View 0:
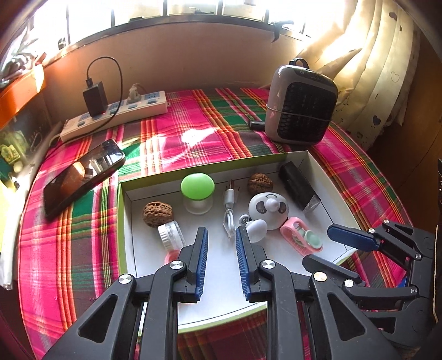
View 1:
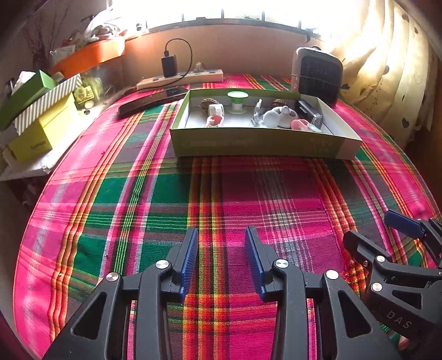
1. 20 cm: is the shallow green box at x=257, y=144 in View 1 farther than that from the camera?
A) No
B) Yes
A)
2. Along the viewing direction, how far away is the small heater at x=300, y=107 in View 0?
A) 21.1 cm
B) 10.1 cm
A)
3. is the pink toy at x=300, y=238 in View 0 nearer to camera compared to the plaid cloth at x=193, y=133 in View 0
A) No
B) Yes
B)
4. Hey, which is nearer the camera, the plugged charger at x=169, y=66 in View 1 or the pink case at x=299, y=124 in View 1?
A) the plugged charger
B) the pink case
B)
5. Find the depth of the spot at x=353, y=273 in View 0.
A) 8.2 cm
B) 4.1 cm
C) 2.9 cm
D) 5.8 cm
A)
